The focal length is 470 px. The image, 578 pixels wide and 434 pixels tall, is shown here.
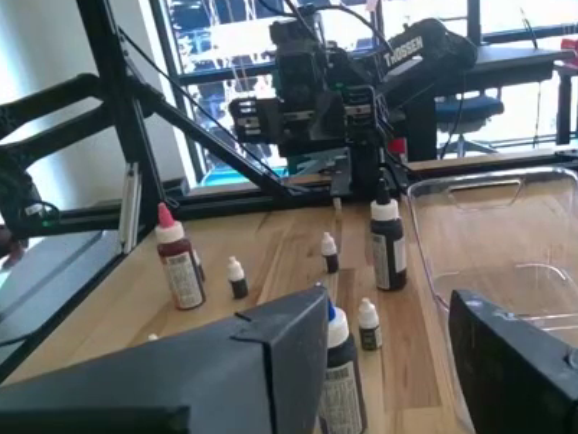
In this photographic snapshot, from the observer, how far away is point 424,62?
0.756 m

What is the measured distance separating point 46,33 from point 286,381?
3.644 metres

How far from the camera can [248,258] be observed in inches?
24.87

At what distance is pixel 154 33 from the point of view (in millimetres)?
3540

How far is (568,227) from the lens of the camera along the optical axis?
1.801ft

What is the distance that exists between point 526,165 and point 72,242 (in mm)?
770

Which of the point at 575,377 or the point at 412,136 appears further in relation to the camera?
the point at 412,136

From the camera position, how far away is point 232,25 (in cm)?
350.8

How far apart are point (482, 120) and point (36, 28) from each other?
9.312 feet

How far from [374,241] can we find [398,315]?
80 millimetres

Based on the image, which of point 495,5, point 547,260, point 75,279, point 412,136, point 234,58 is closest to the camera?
point 547,260

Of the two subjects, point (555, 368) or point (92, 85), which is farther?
point (92, 85)

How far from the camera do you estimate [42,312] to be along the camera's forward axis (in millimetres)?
603

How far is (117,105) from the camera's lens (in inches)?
29.46

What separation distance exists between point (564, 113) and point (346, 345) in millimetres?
2532

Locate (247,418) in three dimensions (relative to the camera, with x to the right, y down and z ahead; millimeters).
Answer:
(-5, 23, 54)

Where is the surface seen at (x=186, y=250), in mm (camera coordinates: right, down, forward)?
(-107, 36, 518)

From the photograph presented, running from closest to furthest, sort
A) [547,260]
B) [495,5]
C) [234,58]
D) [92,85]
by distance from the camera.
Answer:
[547,260] → [92,85] → [495,5] → [234,58]

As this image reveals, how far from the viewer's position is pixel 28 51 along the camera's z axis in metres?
3.150

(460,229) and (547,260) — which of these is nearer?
(547,260)

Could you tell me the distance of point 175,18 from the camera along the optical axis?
3.593 meters

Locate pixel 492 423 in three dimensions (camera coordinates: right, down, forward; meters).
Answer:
(0.036, 0.037, 0.078)

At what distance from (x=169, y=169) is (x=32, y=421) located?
3628mm
